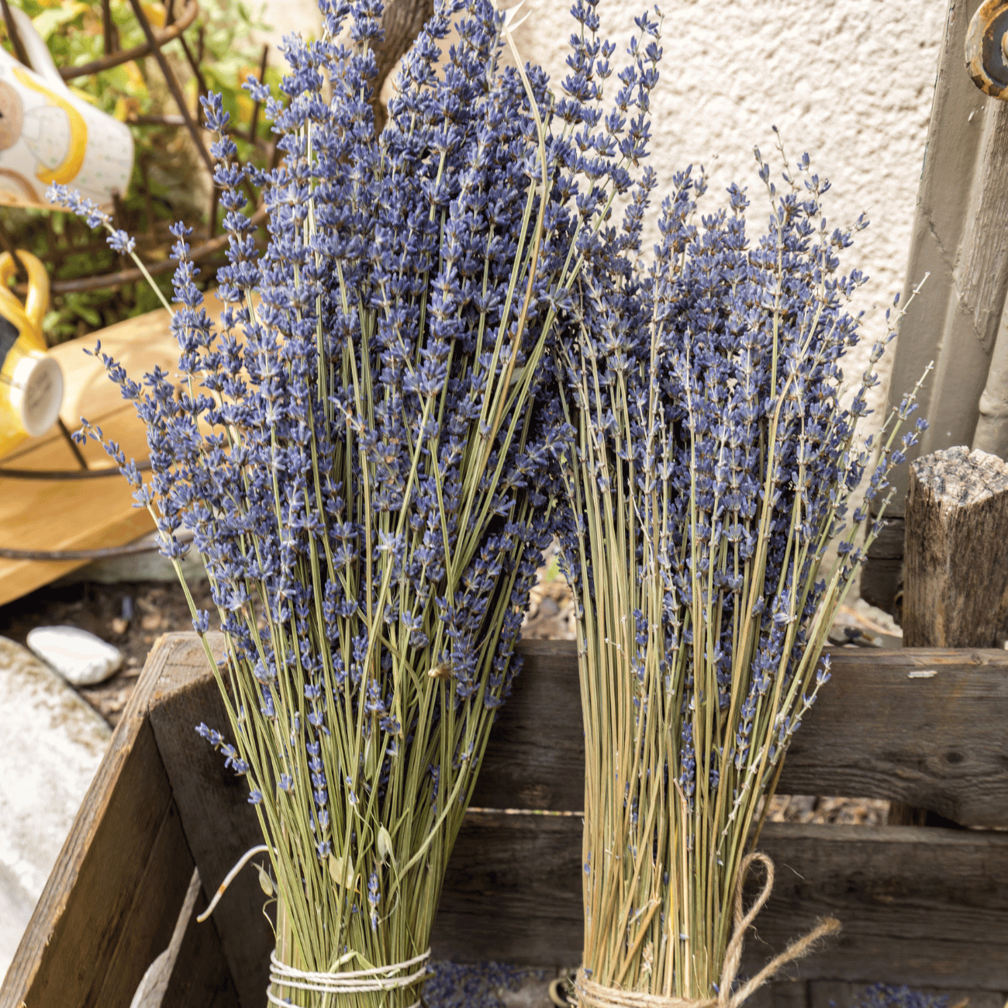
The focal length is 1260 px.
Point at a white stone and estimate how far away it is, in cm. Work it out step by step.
Pixel: (76, 654)
Edge pixels: (29, 636), (116, 669)
Size in pixels = √((116 − 29)² + (669 − 636)²) = 93 px
True size ≈ 6.3 cm
Depth = focal length × true size ÷ size in pixels = 1260 × 6.3 ÷ 93 = 85.4 cm
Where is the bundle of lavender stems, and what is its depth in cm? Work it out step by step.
Pixel: (704, 560)
Edge pixels: (654, 1005), (760, 158)
Size in pixels = √((760 − 654)² + (1005 − 158)²) = 854 px
True size ≈ 33.2 cm
Depth = focal length × true size ÷ size in pixels = 1260 × 33.2 ÷ 854 = 49.0 cm
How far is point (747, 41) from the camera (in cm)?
69.5
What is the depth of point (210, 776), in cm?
54.4
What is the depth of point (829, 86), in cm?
68.4
